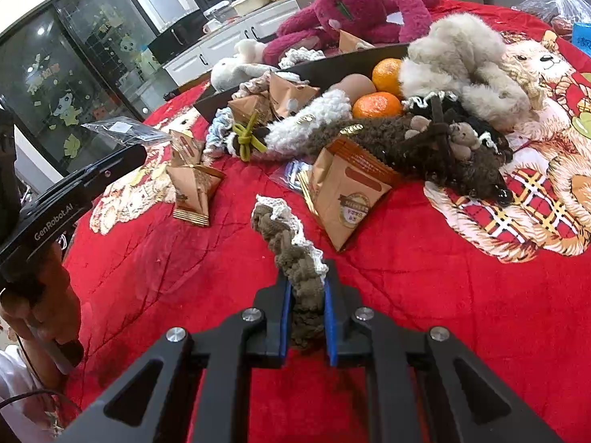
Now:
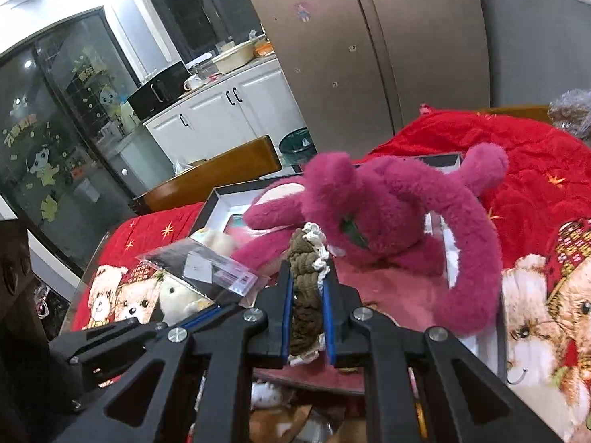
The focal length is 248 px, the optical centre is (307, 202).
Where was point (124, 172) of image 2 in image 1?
[145, 110]
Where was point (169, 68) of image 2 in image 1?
[188, 15]
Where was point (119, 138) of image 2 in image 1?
[138, 84]
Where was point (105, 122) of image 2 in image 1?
[124, 71]
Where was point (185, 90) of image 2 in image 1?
[205, 33]
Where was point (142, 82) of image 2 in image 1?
[161, 31]
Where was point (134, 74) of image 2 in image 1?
[152, 25]
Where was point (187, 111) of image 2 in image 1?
[207, 51]
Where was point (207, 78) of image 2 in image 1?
[226, 21]
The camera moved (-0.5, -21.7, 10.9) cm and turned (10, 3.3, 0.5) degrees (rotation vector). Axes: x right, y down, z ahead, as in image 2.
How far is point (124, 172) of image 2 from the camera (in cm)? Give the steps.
Same point in image 1: (145, 110)
Lens distortion: too large to triangulate
Estimated depth ≈ 156.9 cm
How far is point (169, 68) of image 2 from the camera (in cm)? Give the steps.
Same point in image 1: (188, 15)
Lens distortion: too large to triangulate
Estimated depth ≈ 144.2 cm
